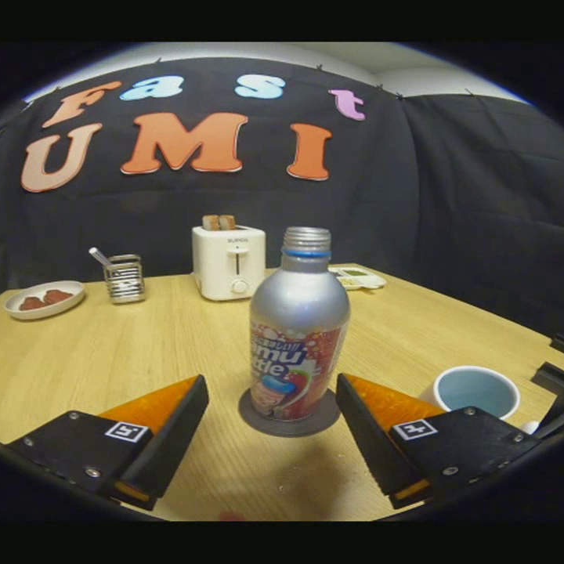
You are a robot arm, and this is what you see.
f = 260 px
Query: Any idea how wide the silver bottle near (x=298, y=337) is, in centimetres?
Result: ~5.8 cm
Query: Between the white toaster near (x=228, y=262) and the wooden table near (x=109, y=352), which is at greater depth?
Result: the white toaster
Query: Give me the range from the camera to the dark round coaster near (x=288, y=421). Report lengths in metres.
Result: ~0.177 m
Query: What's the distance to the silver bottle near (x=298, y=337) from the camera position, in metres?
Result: ~0.140 m
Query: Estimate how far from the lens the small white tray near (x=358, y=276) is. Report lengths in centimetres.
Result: ~55.4 cm
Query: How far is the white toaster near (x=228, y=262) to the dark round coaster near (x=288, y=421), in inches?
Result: ~11.8 in
